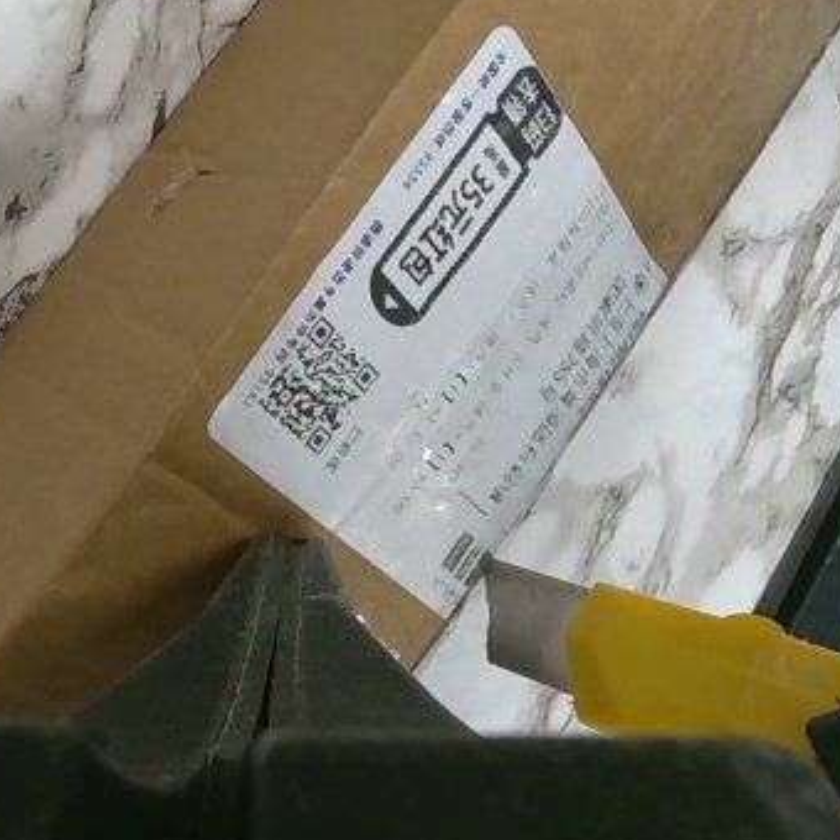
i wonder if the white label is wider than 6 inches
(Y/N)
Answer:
N
